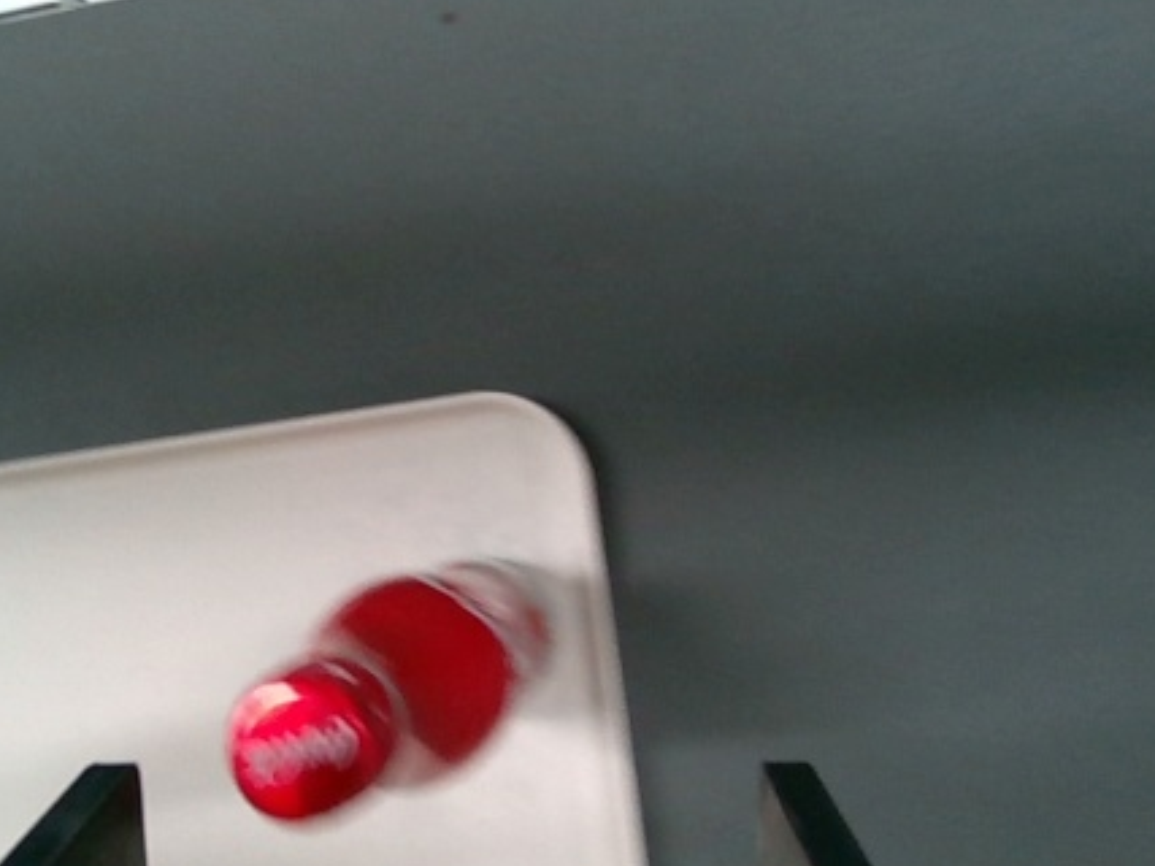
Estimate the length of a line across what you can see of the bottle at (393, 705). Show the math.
Actual size ≈ 4.8 cm
Endpoints: (356, 594), (418, 779)
Size in the image = √((418 - 356)² + (779 - 594)²) = 195 px
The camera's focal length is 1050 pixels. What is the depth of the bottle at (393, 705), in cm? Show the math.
Depth = focal length · actual size / size in the image = 1050 · 4.8 / 195 = 25.8 cm
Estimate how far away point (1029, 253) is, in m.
0.352
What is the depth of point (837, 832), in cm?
11.6
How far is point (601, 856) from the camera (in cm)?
34.8
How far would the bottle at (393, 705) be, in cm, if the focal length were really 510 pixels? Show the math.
Depth = focal length · actual size / size in the image = 510 · 4.8 / 195 = 12.6 cm
